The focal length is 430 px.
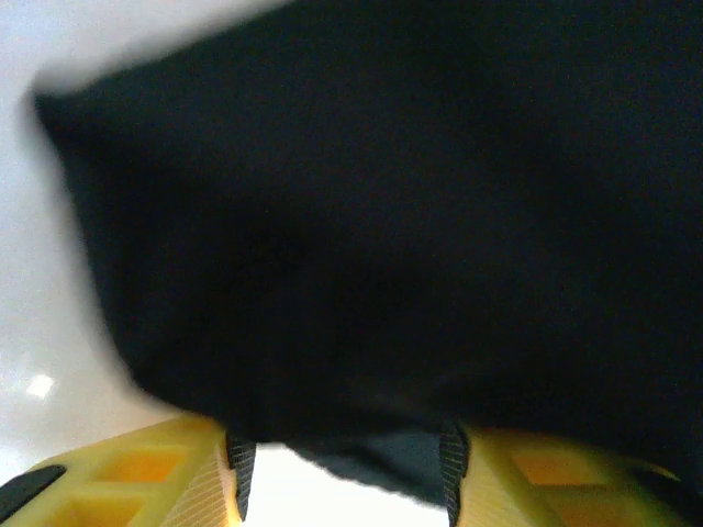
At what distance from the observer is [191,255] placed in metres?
0.077

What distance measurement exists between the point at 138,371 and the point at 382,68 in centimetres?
7.3

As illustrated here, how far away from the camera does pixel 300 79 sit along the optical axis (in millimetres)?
75

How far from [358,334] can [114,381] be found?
48mm

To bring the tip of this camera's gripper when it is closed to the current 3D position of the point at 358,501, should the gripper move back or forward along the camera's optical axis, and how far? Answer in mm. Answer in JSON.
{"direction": "forward", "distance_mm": 21}

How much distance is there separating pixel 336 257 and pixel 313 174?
1.6cm

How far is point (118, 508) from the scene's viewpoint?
0.060 metres

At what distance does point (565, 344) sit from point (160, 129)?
0.259ft

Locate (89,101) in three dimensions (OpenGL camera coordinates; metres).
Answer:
(-0.041, 0.027, -0.068)

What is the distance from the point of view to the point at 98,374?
8.2 cm

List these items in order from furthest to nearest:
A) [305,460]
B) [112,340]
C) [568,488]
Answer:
[305,460] → [112,340] → [568,488]

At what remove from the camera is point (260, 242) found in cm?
7.9

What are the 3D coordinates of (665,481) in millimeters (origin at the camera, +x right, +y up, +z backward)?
(46, -31, -61)

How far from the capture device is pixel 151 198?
0.243ft

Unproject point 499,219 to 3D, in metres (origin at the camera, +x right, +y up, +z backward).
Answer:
(0.028, 0.009, -0.077)

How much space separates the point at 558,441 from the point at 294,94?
0.075m

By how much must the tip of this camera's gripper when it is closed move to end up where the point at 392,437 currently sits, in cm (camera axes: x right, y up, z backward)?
(1.0, -0.5, -0.6)

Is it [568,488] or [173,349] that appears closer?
[568,488]

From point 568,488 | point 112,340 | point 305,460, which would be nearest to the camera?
point 568,488

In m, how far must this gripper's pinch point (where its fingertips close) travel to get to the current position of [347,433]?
0.002

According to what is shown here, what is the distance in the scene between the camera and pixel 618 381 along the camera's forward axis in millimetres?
75

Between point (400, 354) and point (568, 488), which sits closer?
point (568, 488)

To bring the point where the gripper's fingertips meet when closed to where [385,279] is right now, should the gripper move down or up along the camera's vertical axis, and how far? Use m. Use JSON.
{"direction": "up", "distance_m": 0.032}

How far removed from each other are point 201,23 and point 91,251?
4.3cm

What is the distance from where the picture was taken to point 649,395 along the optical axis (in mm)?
74

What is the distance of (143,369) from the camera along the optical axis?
83 millimetres
